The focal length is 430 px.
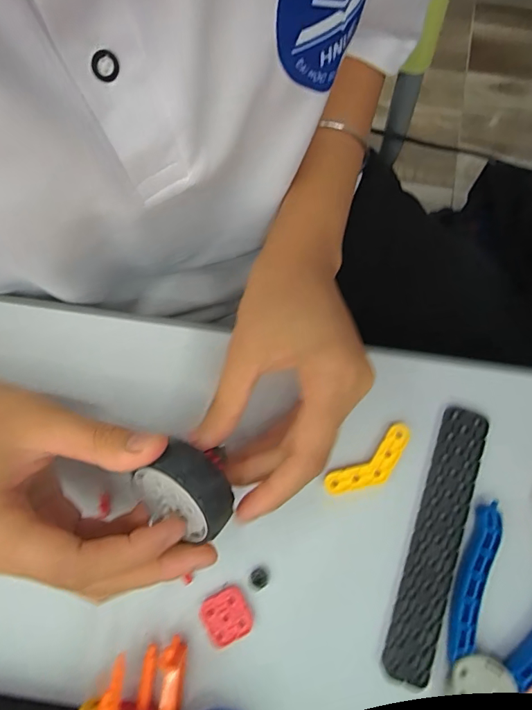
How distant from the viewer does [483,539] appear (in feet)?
0.773

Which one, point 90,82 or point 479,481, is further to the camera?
point 479,481

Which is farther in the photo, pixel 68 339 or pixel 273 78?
pixel 68 339

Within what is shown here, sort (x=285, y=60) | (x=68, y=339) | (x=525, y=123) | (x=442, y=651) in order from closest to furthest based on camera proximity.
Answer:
(x=285, y=60) < (x=442, y=651) < (x=68, y=339) < (x=525, y=123)

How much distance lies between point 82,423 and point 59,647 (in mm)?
148

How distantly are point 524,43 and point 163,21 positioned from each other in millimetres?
1328

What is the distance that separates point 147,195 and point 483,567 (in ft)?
0.857

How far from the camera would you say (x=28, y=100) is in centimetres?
15.6

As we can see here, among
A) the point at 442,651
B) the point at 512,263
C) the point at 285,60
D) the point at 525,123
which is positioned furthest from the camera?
the point at 525,123

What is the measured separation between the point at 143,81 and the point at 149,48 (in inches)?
0.47

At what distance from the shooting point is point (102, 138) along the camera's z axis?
0.183 metres

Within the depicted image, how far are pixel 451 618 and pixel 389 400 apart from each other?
121mm

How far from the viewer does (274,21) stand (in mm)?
176

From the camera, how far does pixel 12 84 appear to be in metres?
0.151

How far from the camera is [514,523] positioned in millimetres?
247

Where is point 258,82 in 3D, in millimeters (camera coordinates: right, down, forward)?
(-4, -122, 195)

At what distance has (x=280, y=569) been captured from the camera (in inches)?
9.66

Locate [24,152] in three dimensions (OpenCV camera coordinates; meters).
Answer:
(-0.093, -0.078, 0.167)

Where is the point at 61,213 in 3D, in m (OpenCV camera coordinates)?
(-0.094, -0.064, 0.198)

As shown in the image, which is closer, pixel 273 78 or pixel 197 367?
pixel 273 78

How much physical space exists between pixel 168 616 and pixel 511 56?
143.8 centimetres

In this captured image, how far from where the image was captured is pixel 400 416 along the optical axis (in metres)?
0.257

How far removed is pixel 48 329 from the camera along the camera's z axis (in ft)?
0.906
